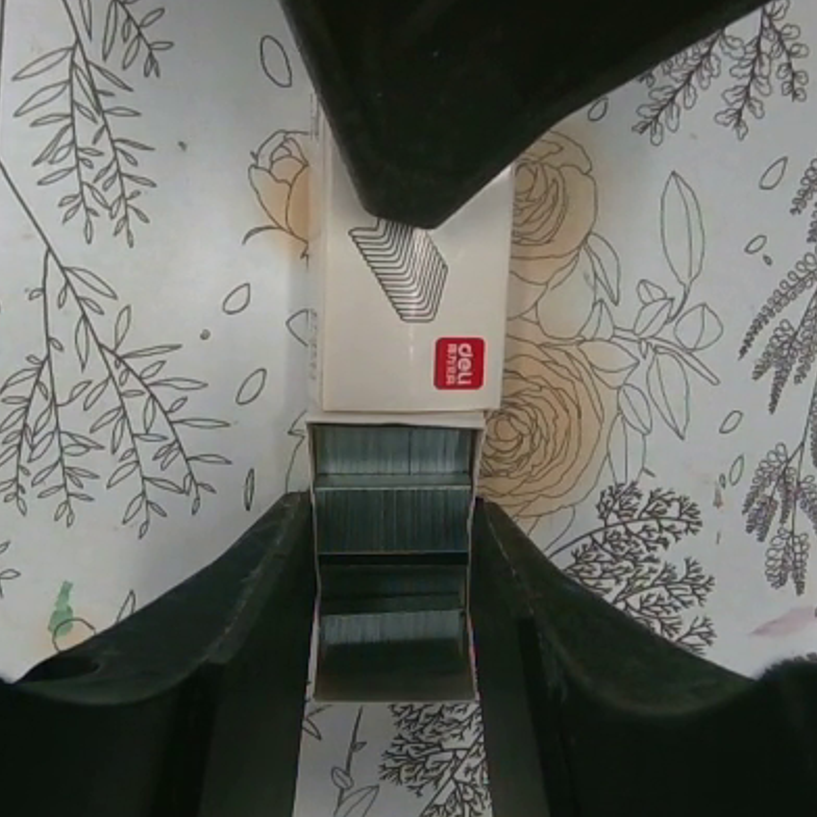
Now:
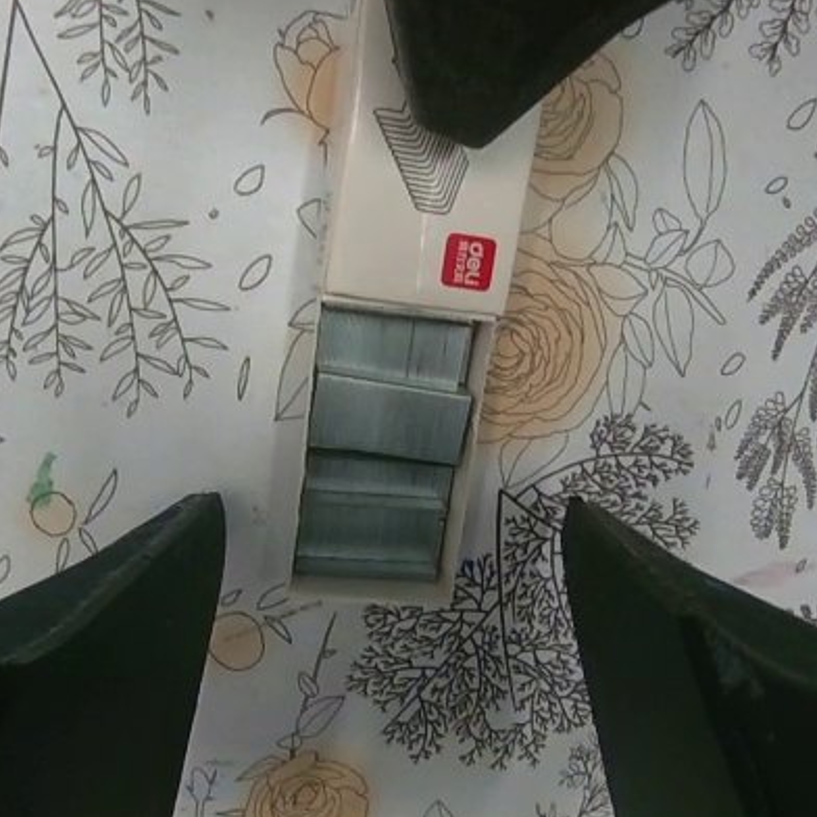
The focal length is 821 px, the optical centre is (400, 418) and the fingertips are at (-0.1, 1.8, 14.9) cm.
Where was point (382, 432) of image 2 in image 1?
[388, 533]
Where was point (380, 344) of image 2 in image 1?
[377, 453]
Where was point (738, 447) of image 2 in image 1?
[745, 501]
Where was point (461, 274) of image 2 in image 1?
[453, 375]
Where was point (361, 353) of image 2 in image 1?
[358, 463]
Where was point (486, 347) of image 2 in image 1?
[484, 438]
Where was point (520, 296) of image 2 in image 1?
[513, 381]
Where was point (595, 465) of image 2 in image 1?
[604, 535]
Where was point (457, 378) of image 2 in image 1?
[457, 474]
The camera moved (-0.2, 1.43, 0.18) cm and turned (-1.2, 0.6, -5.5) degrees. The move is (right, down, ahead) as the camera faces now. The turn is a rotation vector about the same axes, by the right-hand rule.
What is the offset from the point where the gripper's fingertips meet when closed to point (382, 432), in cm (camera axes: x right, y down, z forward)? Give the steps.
In image 1: (388, 533)
Lens distortion: small
With the camera's turn undone = (388, 533) rotated by (1.2, -0.6, 5.5) degrees = (369, 513)
Shift in y = 513 - 432 = 81 px
Pixels from centre = 513 - 418 = 95 px
Depth = (focal length * move down - pixels from centre * move ahead) / shift = (821 * 1.43 - 95 * 0.18) / 81 = (1174.03 - 17.1) / 81 = 1156.93 / 81 = 14.3 cm
Right of the camera = (x - centre x) * depth / focal length = (382 - 400) * 14.3 / 821 = -0.3 cm
Down from the camera = (y - centre y) * depth / focal length = (432 - 418) * 14.3 / 821 = 0.2 cm
From the fingertips = (right, down, depth) - fingertips = (-0.3, 0.2, 14.3) - (-0.1, 1.8, 14.9) = (-0.2, -1.6, -0.6) cm
Would closing now pinch that exact spot? maybe
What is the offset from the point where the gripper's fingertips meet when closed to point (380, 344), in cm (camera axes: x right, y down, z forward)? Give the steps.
In image 1: (377, 453)
Lens distortion: small
With the camera's turn undone = (377, 453) rotated by (1.2, -0.6, 5.5) degrees = (366, 433)
Shift in y = 433 - 344 = 89 px
Pixels from centre = 433 - 418 = 15 px
Depth = (focal length * move down - pixels from centre * move ahead) / shift = (821 * 1.43 - 15 * 0.18) / 89 = (1174.03 - 2.7) / 89 = 1171.33 / 89 = 13.2 cm
Right of the camera = (x - centre x) * depth / focal length = (380 - 400) * 13.2 / 821 = -0.3 cm
Down from the camera = (y - centre y) * depth / focal length = (344 - 418) * 13.2 / 821 = -1.2 cm
From the fingertips = (right, down, depth) - fingertips = (-0.3, -1.2, 13.2) - (-0.1, 1.8, 14.9) = (-0.2, -3.0, -1.7) cm
Would closing now pinch that exact spot? no
